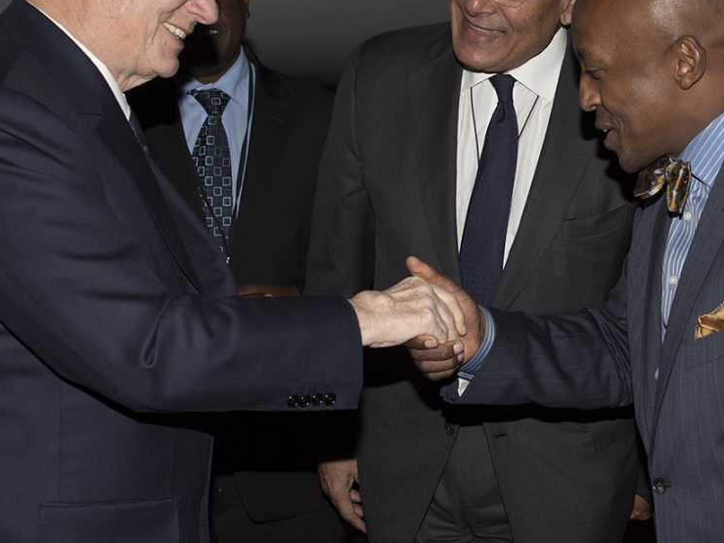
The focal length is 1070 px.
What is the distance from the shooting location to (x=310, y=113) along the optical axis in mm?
2752

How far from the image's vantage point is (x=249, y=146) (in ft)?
8.73

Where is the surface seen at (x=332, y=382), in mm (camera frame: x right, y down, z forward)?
(-44, 168, 1656)

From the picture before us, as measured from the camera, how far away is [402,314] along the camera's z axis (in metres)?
1.80

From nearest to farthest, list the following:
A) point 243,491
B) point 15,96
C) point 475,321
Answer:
point 15,96 → point 475,321 → point 243,491

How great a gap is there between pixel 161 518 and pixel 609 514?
40.7 inches

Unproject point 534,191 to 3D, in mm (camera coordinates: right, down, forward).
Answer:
(351, -163, 2163)

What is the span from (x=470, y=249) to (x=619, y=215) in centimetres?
32

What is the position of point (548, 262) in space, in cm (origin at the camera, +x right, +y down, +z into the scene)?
(38, -2, 219)

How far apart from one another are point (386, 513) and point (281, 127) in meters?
0.98

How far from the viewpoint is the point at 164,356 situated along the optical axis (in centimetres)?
153

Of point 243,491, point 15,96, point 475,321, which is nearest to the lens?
point 15,96

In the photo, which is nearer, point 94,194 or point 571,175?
point 94,194

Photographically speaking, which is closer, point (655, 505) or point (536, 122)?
point (655, 505)

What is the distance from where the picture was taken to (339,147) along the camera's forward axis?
7.87 feet

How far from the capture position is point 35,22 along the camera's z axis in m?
1.61

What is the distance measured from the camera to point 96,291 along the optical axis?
4.88 ft

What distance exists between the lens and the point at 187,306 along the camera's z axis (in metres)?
1.57

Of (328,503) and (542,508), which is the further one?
(328,503)

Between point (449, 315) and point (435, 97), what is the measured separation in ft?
1.99

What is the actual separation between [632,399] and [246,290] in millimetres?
935

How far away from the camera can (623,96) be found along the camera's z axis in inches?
65.2

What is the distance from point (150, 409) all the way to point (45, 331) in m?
0.18
